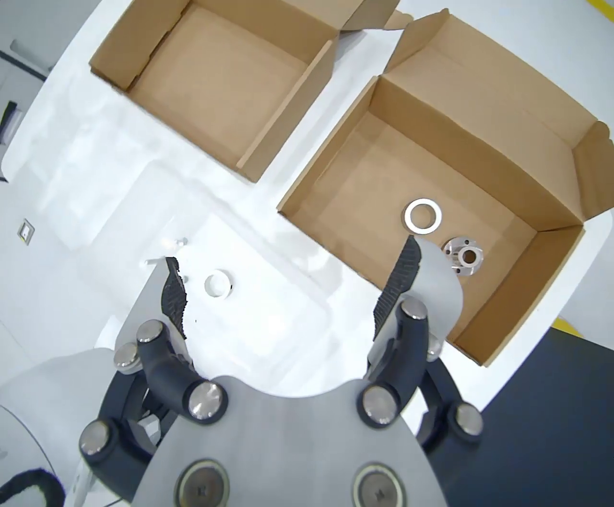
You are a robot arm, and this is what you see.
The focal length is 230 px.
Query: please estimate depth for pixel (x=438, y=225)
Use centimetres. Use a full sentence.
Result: From the viewpoint of this photo, pixel (x=438, y=225) is 31 cm away.
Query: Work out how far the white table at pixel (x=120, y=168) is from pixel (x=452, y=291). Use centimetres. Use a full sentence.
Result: Pixel (x=452, y=291) lies at a distance from the white table at pixel (x=120, y=168) of about 51 cm.
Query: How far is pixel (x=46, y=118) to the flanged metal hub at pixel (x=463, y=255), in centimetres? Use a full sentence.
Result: Pixel (x=46, y=118) and the flanged metal hub at pixel (x=463, y=255) sit about 78 cm from each other.
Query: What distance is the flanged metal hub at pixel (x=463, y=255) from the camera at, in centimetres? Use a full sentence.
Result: The depth of the flanged metal hub at pixel (x=463, y=255) is 31 cm.
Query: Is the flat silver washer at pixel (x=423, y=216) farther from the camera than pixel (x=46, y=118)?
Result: No.
